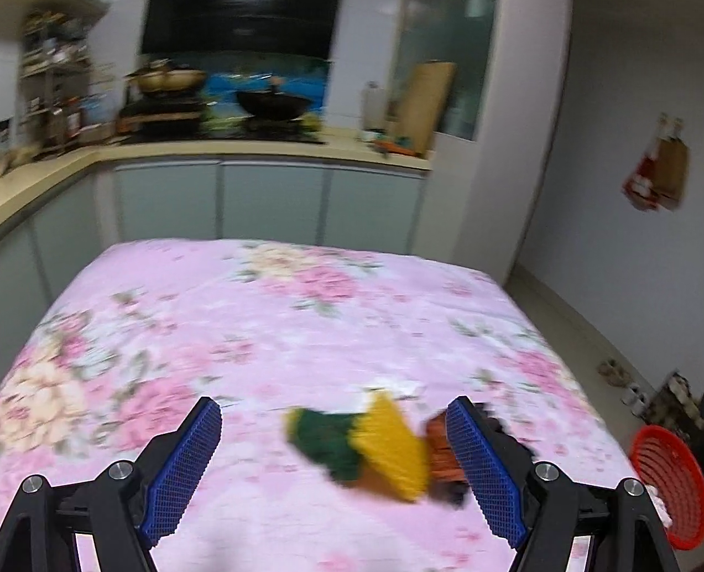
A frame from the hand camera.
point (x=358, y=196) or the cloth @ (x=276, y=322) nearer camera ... the cloth @ (x=276, y=322)
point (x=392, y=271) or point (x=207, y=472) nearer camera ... point (x=207, y=472)
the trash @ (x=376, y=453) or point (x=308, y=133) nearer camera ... the trash @ (x=376, y=453)
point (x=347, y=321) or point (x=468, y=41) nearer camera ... point (x=347, y=321)
